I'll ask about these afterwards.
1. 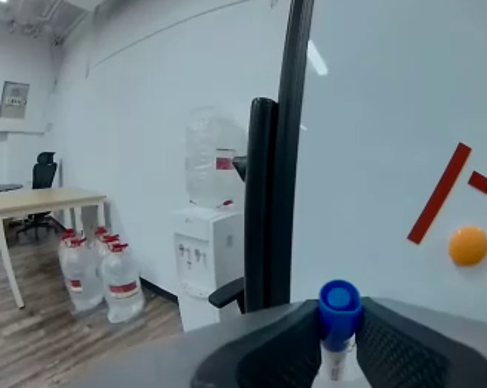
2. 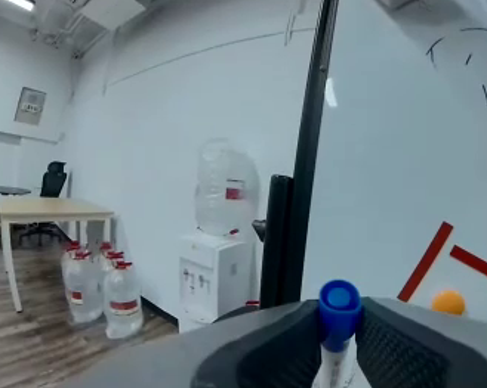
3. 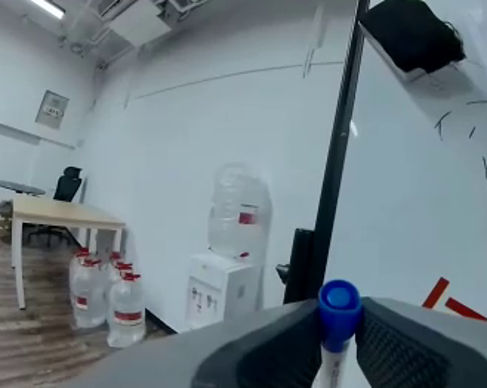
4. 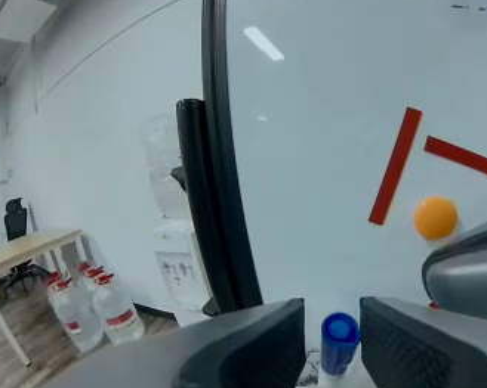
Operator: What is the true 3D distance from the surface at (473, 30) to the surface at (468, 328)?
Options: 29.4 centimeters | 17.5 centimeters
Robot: 17.5 centimeters
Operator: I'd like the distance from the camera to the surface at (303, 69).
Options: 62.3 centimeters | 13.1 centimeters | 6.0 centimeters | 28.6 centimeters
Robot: 13.1 centimeters
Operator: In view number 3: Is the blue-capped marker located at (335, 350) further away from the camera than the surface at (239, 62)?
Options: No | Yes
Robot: No
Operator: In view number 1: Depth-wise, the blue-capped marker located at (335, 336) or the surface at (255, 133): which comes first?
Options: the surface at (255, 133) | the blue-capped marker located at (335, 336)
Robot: the blue-capped marker located at (335, 336)
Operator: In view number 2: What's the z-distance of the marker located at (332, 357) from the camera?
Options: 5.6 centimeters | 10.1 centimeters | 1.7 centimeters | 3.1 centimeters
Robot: 10.1 centimeters
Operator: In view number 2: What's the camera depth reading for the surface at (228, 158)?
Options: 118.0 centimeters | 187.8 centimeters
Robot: 118.0 centimeters
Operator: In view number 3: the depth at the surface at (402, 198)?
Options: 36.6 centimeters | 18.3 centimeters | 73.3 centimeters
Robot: 18.3 centimeters
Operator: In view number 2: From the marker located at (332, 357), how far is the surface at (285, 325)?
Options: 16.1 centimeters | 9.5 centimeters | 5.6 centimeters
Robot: 5.6 centimeters
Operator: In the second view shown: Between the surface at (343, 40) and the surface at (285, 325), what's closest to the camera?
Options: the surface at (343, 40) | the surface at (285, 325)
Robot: the surface at (285, 325)
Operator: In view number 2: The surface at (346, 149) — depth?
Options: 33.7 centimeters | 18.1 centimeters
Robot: 18.1 centimeters
